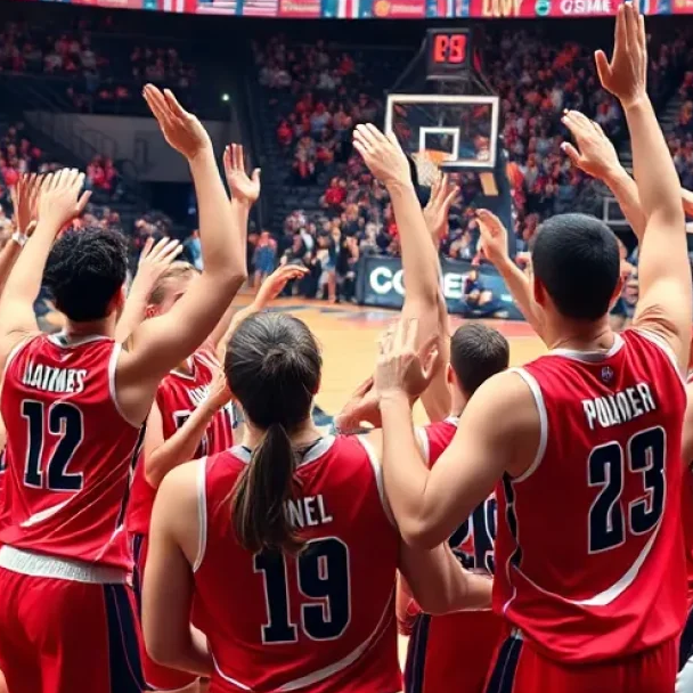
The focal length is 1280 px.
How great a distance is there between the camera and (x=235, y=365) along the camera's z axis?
2686mm

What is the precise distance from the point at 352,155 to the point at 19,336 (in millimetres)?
24437

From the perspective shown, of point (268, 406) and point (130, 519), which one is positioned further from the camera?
point (130, 519)

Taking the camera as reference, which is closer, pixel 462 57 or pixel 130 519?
pixel 130 519

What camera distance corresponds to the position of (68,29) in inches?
1165

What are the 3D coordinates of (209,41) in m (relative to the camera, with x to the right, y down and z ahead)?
(-3.37, -7.47, 30.96)

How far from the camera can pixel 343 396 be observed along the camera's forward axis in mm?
13048

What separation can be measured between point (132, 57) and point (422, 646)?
89.4 feet

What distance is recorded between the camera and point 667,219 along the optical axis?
318 cm

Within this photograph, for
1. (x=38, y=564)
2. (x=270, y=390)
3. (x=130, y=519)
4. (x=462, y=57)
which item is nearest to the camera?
(x=270, y=390)

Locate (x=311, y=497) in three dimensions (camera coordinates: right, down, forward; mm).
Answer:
(-72, 312, 2668)

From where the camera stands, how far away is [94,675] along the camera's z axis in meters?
3.51

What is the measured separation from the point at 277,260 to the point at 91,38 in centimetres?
846

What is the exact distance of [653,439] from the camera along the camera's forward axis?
2.87m

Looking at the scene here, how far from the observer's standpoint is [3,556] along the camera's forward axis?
3.60 meters

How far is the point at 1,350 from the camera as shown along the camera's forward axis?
367 centimetres

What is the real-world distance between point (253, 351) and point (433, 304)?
611 millimetres

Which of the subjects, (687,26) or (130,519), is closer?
(130,519)

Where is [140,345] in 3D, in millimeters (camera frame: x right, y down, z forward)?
(-541, -2, 3362)

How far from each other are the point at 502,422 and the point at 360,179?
23.8 meters

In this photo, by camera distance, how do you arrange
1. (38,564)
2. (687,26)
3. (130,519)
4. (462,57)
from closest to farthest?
(38,564) < (130,519) < (462,57) < (687,26)

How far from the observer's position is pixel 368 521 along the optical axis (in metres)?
2.70

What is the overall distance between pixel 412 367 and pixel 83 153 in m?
25.9
